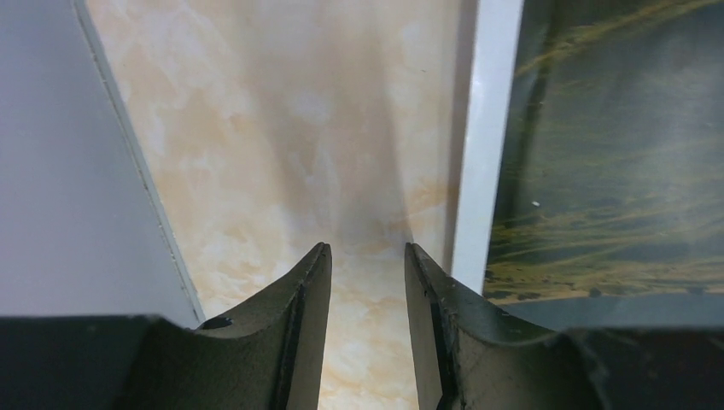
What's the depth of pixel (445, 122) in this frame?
Approximately 129 mm.
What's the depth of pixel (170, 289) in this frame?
Approximately 200 mm.
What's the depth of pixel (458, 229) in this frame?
Approximately 142 mm.
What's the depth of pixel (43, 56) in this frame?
Approximately 162 mm.
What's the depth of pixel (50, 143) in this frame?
Approximately 172 mm.
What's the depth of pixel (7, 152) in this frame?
Approximately 159 mm.
